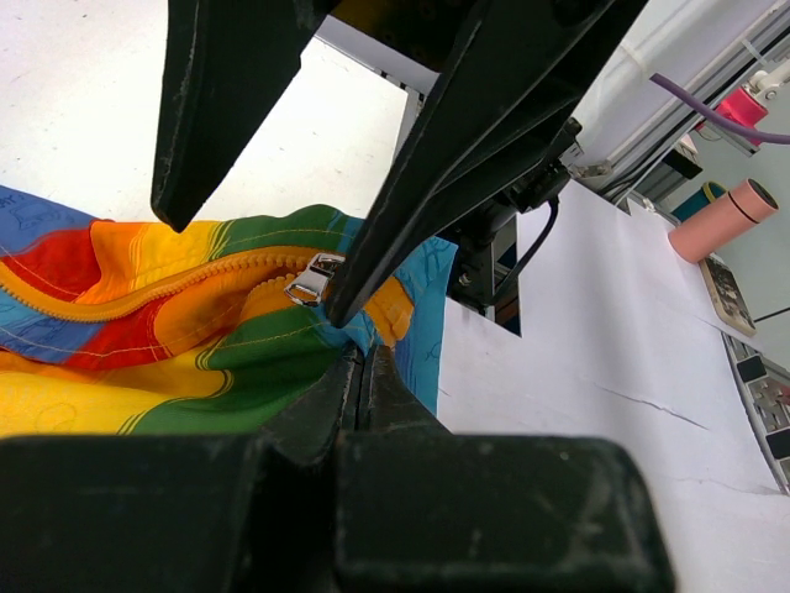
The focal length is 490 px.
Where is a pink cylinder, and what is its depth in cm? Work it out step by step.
Position in the image: (747, 204)
Edges: (711, 204), (733, 238)
Apparent size = √((733 − 711)² + (238 − 204)²) = 40 px
Real size ≈ 6.1 cm
Depth = focal length × real size / apparent size = 490 × 6.1 / 40 = 74.7 cm
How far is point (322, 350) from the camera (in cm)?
14.3
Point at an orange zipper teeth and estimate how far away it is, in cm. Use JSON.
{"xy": [40, 302], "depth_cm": 23.3}
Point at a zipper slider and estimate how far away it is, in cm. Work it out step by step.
Position in the image: (305, 289)
Edges: (296, 302), (340, 255)
Apparent size = √((340 − 296)² + (302 − 255)²) = 64 px
Real size ≈ 1.9 cm
Depth = focal length × real size / apparent size = 490 × 1.9 / 64 = 14.5 cm
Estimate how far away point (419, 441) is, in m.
0.035
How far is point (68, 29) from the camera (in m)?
0.394
